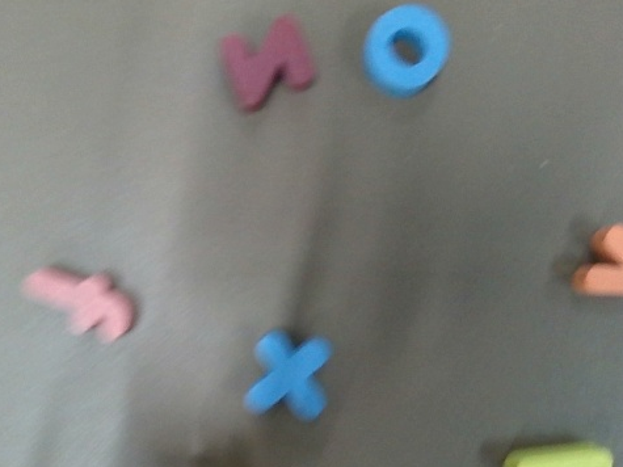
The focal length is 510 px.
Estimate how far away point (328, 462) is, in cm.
17.0
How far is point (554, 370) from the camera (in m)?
0.170
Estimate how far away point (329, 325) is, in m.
0.167
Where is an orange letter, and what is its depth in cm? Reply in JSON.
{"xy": [615, 265], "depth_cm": 16.4}
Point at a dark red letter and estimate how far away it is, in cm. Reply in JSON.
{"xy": [265, 64], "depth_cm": 15.3}
